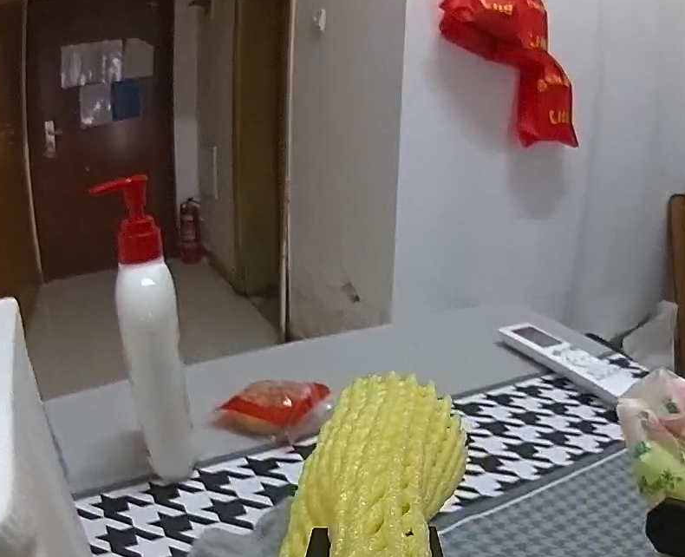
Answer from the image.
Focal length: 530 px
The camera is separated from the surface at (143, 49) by 330.6 cm.
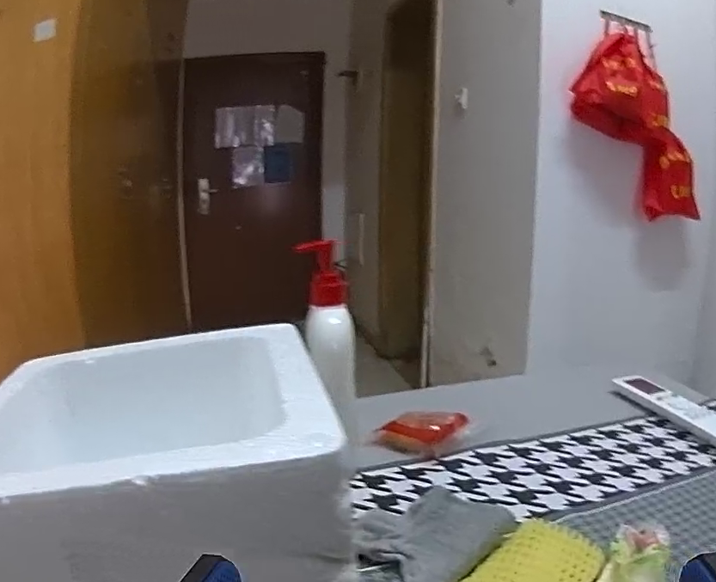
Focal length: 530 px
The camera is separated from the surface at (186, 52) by 352.6 cm.
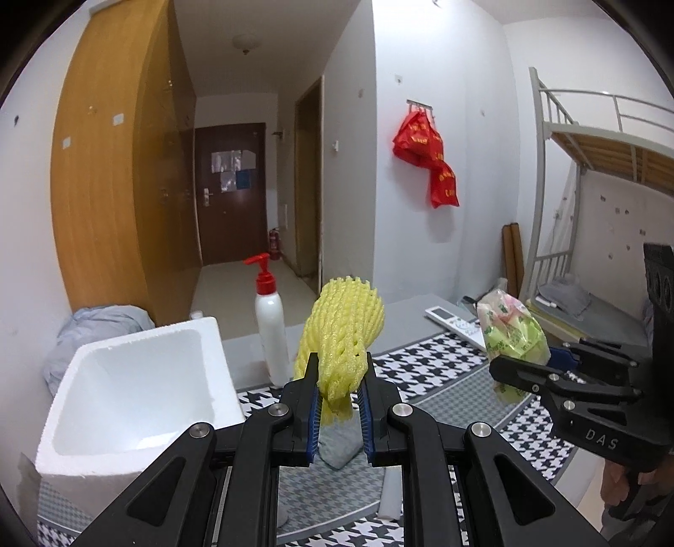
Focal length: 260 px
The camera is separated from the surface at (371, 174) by 132.1 cm.
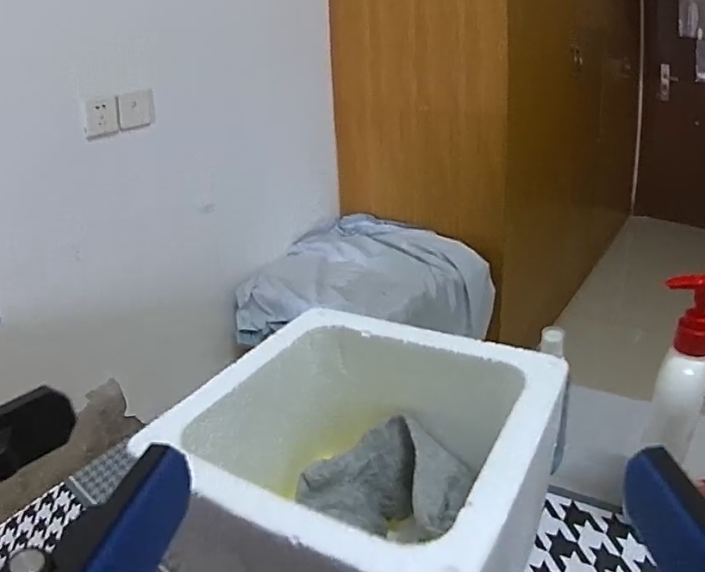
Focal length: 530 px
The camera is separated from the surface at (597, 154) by 225.8 cm.
